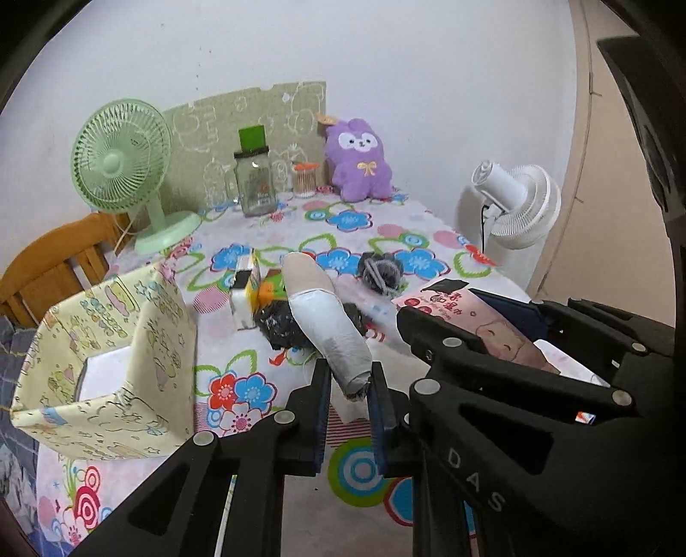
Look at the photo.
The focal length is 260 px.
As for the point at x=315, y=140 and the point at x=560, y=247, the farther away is the point at x=560, y=247.
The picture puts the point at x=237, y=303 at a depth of twenty-five centimetres.
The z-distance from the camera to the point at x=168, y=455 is fifteen centimetres.
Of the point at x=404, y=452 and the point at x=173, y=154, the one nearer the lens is the point at x=404, y=452.
